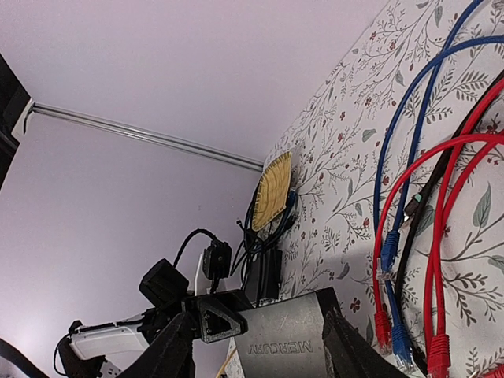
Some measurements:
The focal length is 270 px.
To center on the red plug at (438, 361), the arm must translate right.
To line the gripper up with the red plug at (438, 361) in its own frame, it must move 0.051 metres down.
